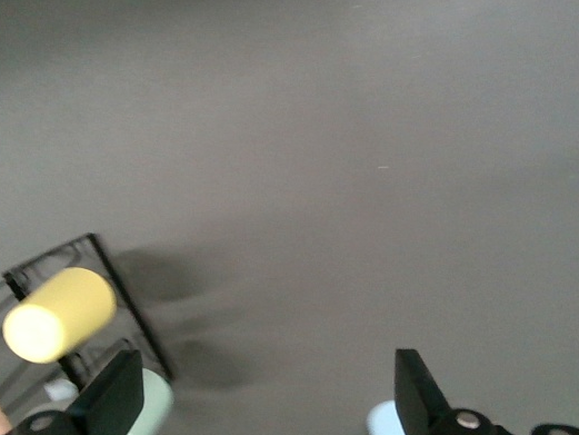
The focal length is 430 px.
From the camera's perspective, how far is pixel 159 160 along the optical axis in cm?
49.7

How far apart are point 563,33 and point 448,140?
0.508 feet

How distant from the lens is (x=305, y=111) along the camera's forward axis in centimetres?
47.4

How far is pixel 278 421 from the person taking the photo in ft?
1.957

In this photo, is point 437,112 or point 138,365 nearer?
point 138,365

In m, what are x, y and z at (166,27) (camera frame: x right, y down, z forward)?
(-0.132, -0.204, 0.455)

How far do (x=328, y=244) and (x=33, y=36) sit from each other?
0.403 metres

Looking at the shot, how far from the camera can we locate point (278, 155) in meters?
0.489

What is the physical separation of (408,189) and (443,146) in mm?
62

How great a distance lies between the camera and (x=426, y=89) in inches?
18.20

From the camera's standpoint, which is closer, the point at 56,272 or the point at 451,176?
the point at 451,176

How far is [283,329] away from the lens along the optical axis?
554 mm

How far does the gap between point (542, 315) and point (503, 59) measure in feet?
1.029

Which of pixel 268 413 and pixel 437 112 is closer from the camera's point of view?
pixel 437 112

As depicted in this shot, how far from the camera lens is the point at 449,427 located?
0.340 feet

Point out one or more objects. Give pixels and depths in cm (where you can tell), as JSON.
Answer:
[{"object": "mint cup", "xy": [147, 417]}, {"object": "blue cup", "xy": [381, 434], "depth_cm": 55.0}, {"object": "yellow cup", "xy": [58, 314], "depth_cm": 40.4}]

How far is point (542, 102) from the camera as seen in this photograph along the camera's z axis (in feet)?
1.512

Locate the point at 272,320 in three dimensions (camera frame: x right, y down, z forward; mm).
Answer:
(-21, 132, 551)
